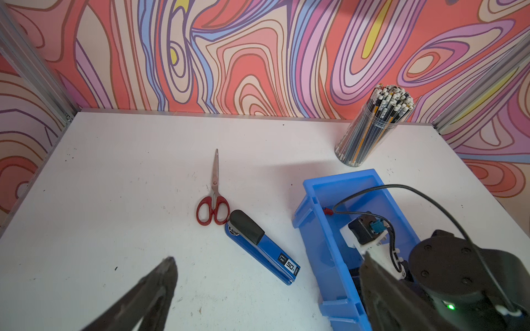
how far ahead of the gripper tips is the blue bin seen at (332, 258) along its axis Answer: 11.3 centimeters
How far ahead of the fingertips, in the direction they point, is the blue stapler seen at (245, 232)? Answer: 16.0 centimeters
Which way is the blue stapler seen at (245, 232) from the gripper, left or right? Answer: left
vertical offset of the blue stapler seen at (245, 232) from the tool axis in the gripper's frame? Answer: 14.4 centimeters down
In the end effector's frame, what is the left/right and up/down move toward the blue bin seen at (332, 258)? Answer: 9.3 centimeters to the right / 14.1 centimeters down
